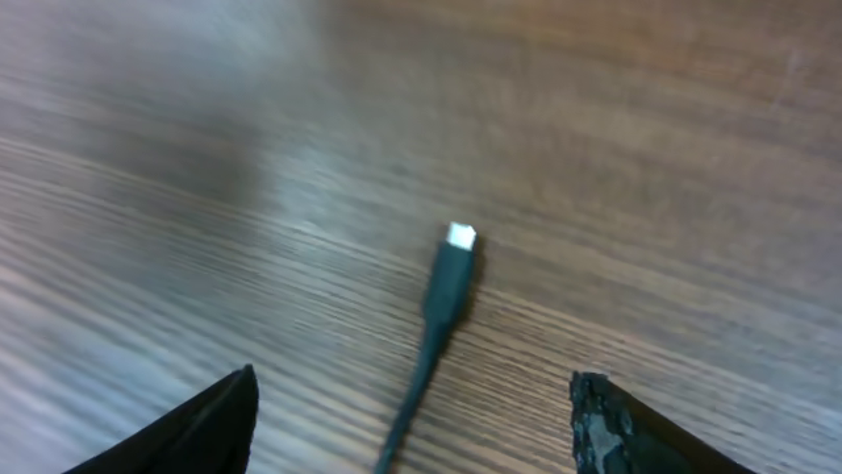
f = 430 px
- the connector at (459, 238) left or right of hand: right
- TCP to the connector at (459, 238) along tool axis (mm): 48
